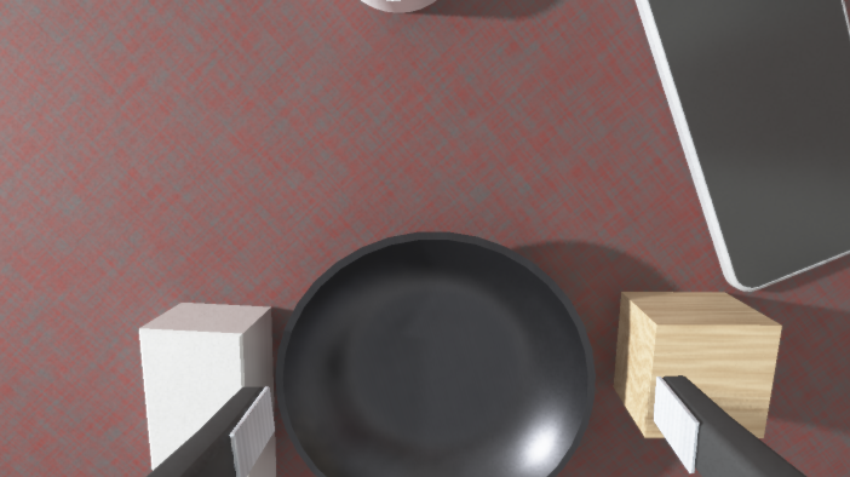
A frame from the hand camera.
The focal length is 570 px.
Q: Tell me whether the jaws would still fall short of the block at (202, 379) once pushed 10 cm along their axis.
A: No.
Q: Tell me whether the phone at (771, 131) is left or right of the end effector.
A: Right.
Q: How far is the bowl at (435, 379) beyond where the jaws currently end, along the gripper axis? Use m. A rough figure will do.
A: 0.09 m.
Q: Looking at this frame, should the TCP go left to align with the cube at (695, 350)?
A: No.
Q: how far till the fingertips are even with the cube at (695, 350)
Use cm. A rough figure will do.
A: 5 cm.
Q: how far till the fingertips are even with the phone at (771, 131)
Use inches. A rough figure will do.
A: 3 in.
